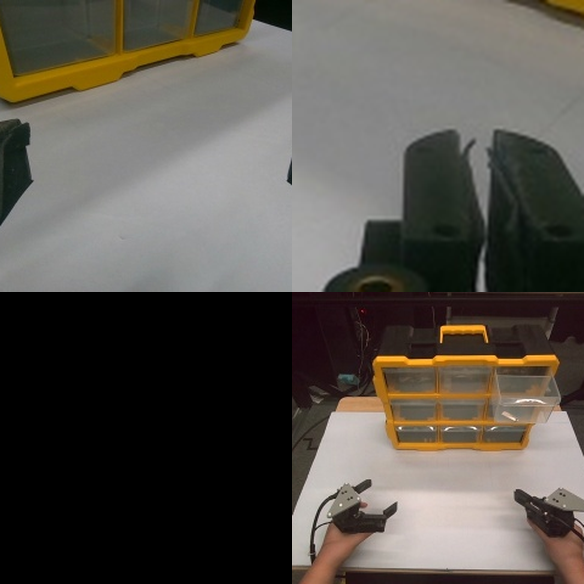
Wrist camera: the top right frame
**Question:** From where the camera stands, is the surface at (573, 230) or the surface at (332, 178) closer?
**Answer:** The surface at (573, 230)

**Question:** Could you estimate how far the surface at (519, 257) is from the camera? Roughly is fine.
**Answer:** 8 centimetres

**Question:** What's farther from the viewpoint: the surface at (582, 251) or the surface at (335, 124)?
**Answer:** The surface at (335, 124)

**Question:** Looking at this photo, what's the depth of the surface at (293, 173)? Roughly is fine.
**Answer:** 21 centimetres

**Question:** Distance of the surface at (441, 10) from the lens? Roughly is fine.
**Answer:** 30 centimetres

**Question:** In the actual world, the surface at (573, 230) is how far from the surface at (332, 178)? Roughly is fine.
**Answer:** 14 centimetres

